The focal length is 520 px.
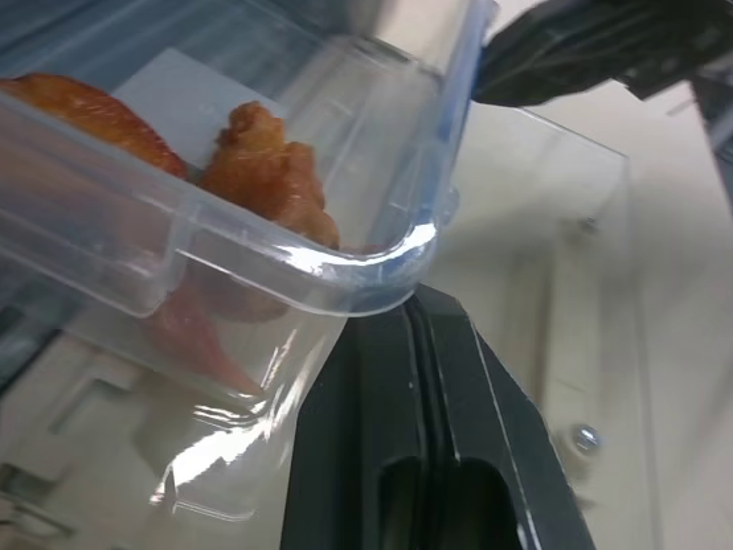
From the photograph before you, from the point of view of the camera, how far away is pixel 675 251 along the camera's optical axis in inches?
10.81

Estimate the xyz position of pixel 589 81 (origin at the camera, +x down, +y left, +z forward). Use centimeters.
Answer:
(-6.6, -7.5, 17.4)

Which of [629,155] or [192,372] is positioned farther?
[629,155]

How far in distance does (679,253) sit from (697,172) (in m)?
0.092

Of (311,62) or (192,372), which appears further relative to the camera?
(311,62)

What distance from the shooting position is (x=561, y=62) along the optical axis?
16.4cm

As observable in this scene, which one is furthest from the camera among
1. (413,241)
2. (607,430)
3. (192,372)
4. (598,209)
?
(598,209)

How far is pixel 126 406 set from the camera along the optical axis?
131 millimetres

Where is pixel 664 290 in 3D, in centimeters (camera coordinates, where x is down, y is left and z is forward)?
(0.7, -14.6, 25.4)

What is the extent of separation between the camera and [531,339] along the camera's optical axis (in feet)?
0.693

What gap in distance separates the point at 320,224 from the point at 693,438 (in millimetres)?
175

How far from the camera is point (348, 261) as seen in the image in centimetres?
7.2

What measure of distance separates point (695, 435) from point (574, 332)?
60 mm

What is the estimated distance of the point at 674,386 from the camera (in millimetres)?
219

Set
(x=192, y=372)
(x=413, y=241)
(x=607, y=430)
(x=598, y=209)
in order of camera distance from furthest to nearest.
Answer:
(x=598, y=209)
(x=607, y=430)
(x=192, y=372)
(x=413, y=241)

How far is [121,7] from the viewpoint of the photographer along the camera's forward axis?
0.207 m

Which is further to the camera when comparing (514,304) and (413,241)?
(514,304)

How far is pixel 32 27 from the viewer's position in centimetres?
17.8

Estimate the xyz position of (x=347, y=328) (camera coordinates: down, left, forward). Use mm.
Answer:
(7, 3, 71)

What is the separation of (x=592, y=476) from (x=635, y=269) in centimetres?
11.8

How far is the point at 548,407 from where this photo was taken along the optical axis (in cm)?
19.2
